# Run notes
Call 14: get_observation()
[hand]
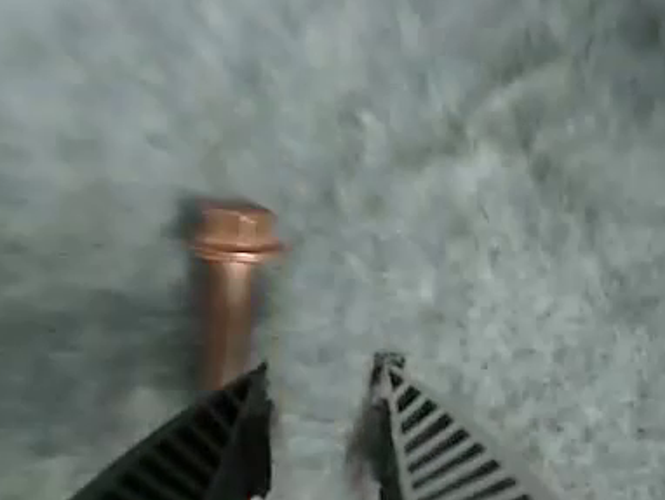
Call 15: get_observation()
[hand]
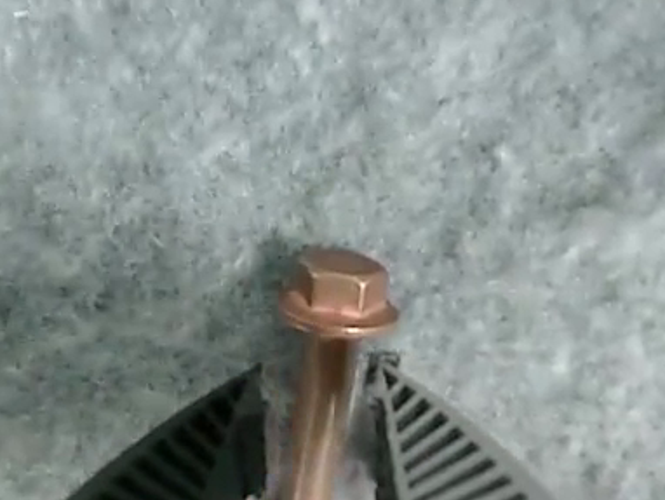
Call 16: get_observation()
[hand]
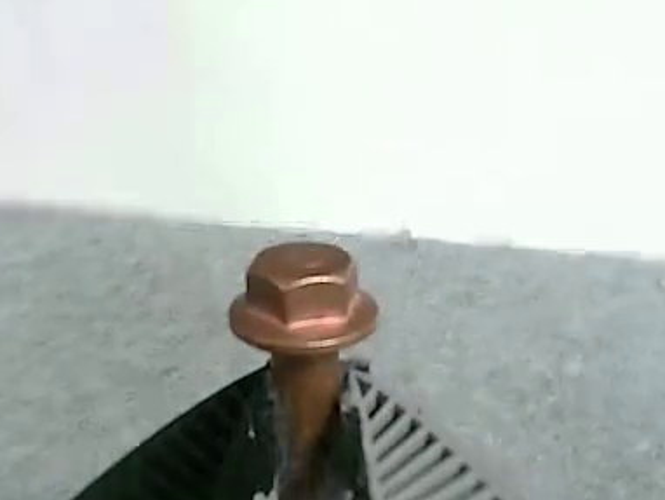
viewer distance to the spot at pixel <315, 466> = 12.8 cm
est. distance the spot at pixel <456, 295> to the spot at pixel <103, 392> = 20.0 cm
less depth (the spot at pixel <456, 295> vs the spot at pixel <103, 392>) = The spot at pixel <103, 392>
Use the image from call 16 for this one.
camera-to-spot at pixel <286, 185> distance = 48.6 cm
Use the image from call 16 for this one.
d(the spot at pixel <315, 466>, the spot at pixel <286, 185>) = 36.6 cm
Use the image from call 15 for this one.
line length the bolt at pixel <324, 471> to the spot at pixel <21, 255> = 6.6 cm
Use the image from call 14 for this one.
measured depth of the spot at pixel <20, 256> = 18.6 cm
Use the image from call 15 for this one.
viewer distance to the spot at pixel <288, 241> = 13.4 cm
